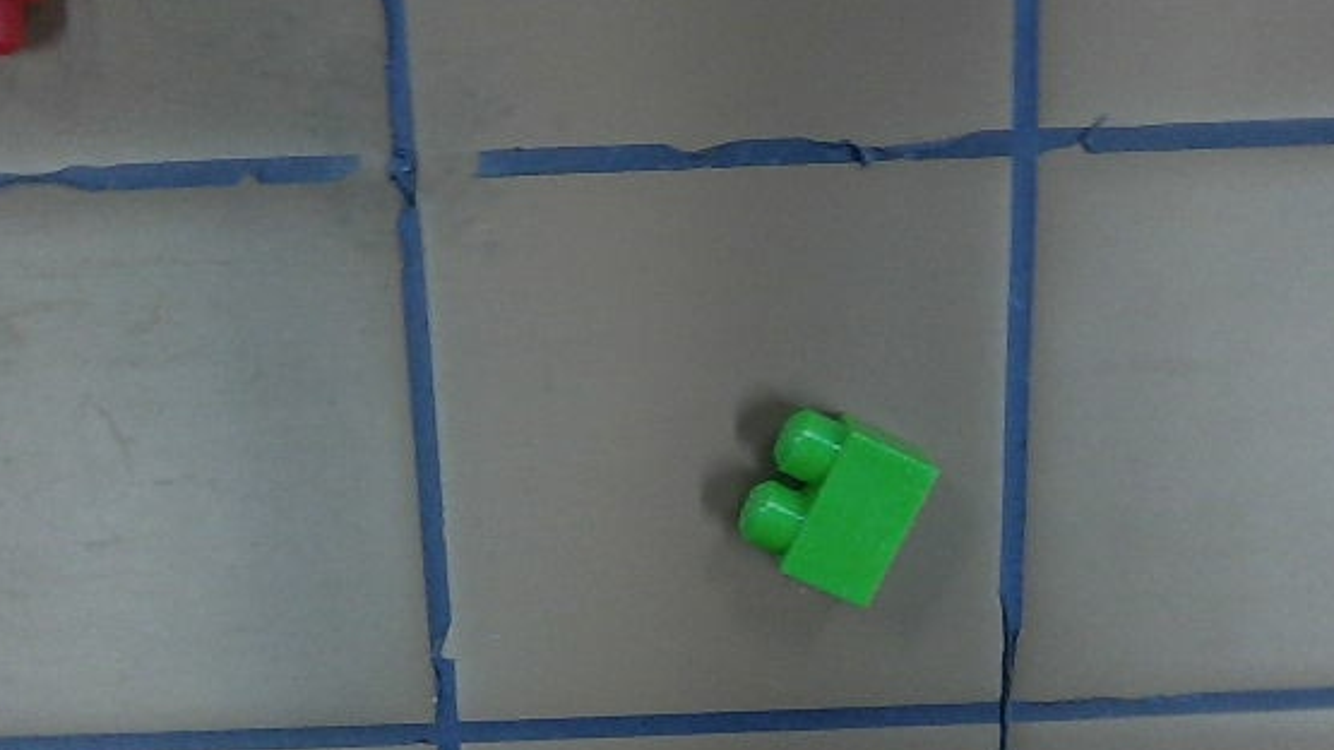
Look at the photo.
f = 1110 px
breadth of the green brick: 0.055 m
